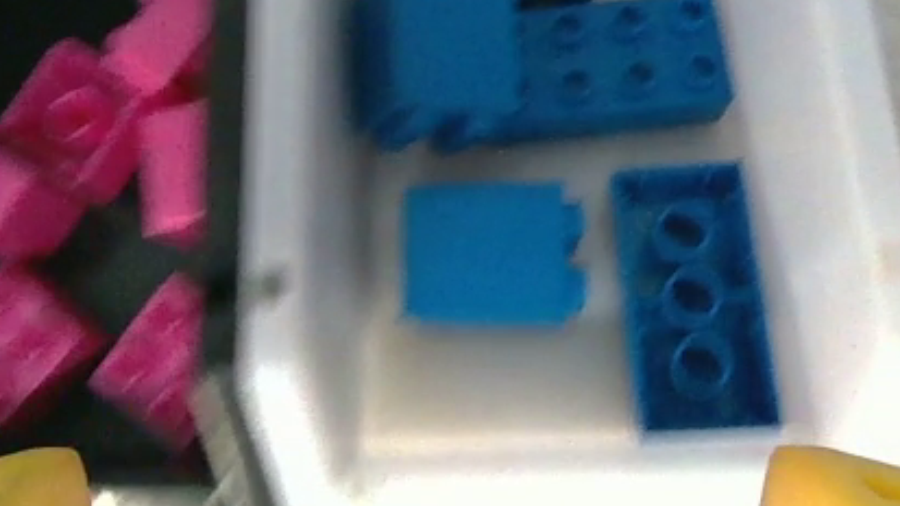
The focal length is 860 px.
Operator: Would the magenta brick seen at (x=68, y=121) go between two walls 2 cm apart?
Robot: no
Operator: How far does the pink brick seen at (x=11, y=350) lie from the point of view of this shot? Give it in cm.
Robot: about 22.0 cm
